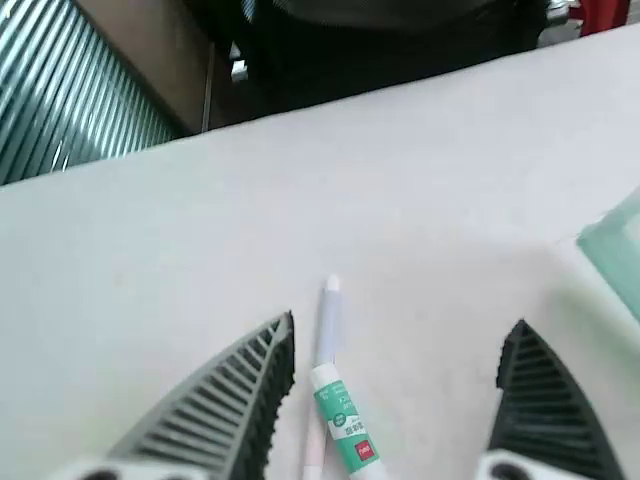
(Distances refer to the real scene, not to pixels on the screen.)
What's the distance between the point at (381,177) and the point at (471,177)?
7.7 cm.
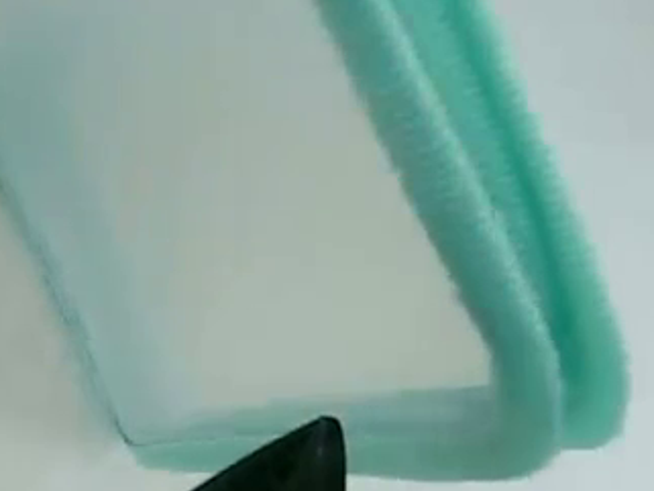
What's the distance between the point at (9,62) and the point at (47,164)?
3.4 cm.
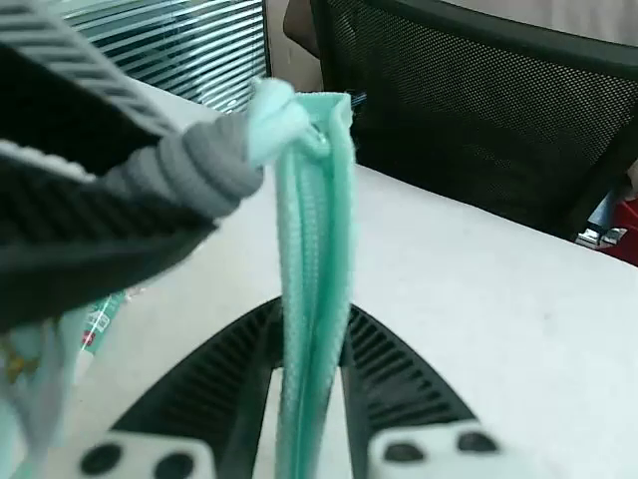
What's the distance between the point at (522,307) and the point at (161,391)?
34.5 cm.
